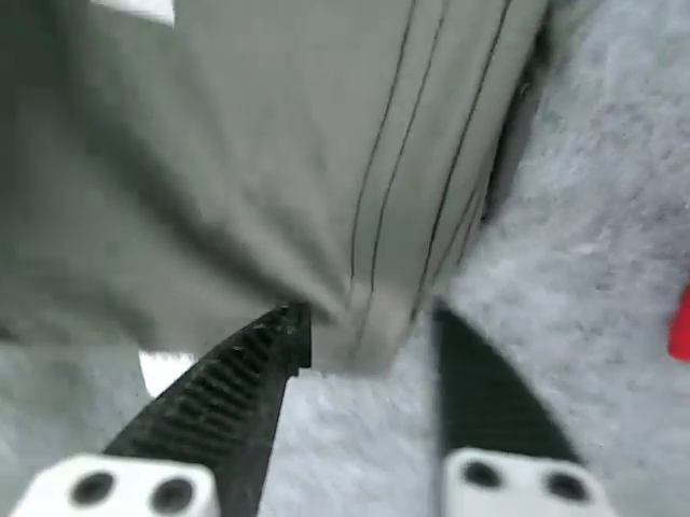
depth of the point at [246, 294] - 15.6 cm
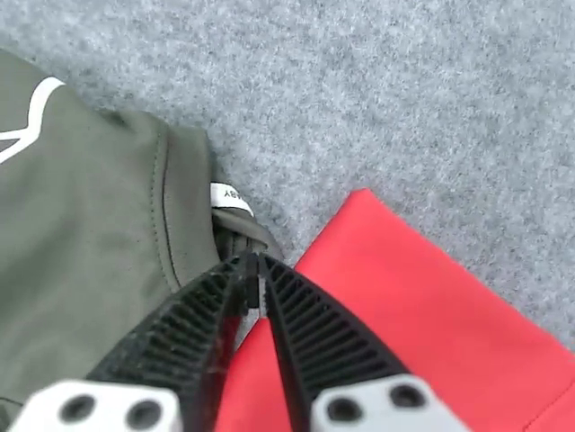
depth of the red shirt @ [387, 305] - 17.9 cm
